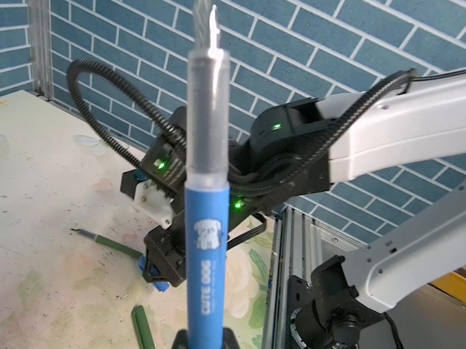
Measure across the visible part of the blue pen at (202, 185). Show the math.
True size ≈ 1.1 cm
Opposite edges: (185, 185), (228, 185)
Apparent size = 228 − 185 = 43 px
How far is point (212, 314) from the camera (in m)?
0.073
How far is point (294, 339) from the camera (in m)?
0.416
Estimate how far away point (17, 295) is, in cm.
33.9
